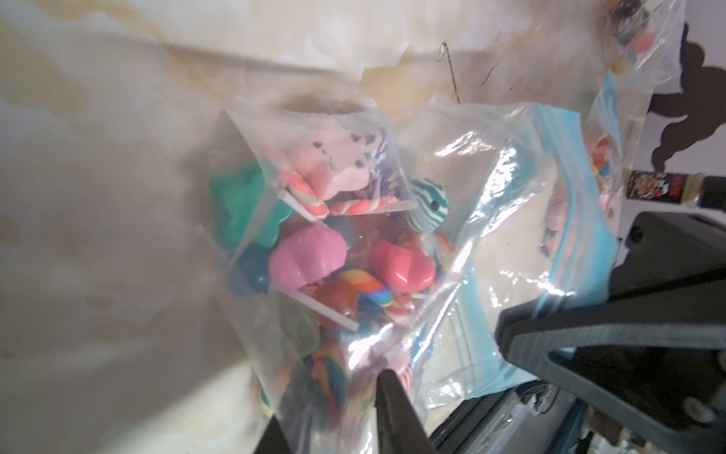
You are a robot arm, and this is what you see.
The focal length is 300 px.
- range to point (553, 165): 12 cm
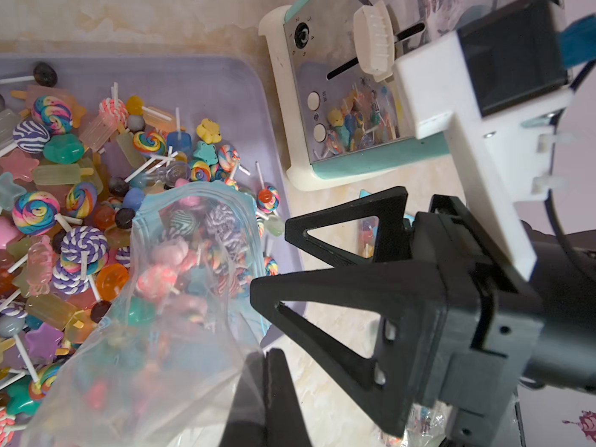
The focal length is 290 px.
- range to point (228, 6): 27 cm
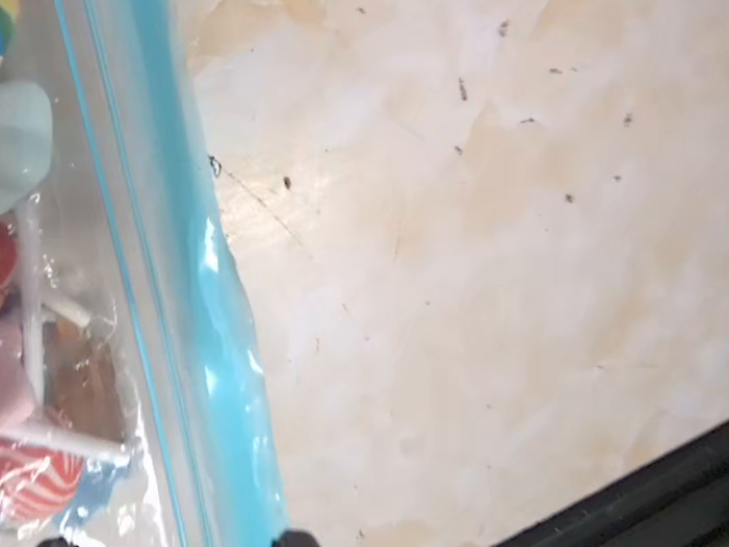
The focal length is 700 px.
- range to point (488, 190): 19 cm
